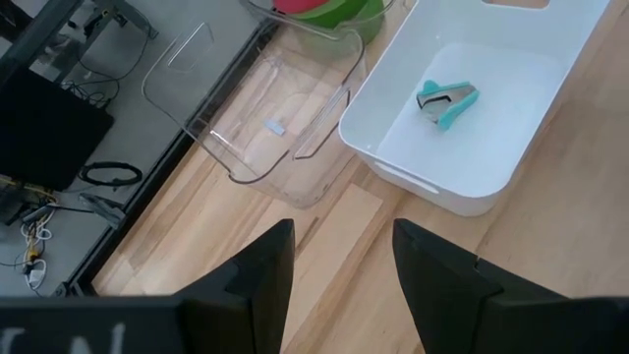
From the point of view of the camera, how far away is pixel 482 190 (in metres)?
0.28

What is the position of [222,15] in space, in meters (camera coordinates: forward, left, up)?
(0.422, 0.126, 0.221)

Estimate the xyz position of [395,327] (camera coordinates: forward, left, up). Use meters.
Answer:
(0.272, -0.068, -0.127)

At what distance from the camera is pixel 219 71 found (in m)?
0.46

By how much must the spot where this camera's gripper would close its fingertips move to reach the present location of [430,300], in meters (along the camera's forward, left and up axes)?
(-0.030, -0.018, -0.011)

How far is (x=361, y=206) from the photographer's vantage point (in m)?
0.33

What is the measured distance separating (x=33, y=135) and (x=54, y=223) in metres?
0.57

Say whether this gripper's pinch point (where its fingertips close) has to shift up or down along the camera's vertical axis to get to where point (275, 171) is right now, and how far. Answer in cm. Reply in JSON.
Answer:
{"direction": "up", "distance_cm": 2.6}

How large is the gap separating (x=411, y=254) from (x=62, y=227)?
2.53 meters

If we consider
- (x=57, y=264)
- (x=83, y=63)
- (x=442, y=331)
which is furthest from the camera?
(x=83, y=63)

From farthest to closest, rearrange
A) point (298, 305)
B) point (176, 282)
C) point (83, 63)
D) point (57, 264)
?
point (83, 63) > point (57, 264) > point (176, 282) > point (298, 305)

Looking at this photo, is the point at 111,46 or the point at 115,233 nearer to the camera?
the point at 115,233

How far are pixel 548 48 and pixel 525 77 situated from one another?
0.03m

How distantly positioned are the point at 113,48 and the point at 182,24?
0.72m

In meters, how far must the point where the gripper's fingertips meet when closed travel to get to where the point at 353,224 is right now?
0.22

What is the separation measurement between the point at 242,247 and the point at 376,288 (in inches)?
6.35

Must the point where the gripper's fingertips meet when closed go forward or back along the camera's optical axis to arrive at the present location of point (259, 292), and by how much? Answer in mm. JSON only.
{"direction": "back", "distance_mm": 46}

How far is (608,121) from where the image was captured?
0.27 m

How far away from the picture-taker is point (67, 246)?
1.91 m

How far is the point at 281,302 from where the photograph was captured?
0.08 meters

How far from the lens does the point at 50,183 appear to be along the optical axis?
203.2 cm

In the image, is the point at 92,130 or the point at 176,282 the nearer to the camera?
the point at 176,282

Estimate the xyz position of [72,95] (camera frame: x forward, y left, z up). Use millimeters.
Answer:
(2059, 1602, 554)

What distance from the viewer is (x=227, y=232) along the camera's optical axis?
38.2 centimetres

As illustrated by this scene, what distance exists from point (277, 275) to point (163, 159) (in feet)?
1.43

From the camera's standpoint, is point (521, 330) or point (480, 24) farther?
point (480, 24)

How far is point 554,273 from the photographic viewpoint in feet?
0.80
